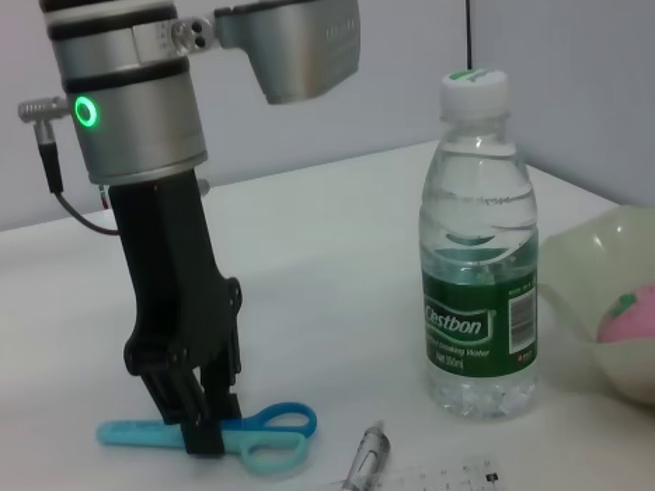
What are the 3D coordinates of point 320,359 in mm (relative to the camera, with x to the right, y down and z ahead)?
(-4, 71, 526)

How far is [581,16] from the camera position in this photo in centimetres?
72.6

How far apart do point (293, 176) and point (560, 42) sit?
28.5 cm

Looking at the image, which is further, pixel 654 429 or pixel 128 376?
pixel 128 376

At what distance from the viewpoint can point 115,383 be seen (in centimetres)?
52.5

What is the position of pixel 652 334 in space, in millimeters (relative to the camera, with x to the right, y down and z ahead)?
(161, 44, 423)

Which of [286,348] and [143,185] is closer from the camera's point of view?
[143,185]

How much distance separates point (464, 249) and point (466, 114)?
0.065 metres

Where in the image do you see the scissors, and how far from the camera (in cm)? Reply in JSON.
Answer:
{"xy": [275, 435], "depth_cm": 44.7}

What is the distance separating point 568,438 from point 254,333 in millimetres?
222

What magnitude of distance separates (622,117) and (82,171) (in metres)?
0.491

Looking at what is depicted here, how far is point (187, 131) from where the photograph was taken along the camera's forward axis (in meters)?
0.376

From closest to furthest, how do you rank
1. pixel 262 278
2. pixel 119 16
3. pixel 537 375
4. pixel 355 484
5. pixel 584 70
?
pixel 119 16
pixel 355 484
pixel 537 375
pixel 262 278
pixel 584 70

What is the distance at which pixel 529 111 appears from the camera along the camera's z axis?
84.2 cm

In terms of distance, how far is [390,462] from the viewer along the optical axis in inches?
16.83

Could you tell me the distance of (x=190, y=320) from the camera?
392 mm

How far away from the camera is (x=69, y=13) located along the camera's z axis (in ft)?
1.134

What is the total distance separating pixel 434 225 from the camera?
16.66 inches
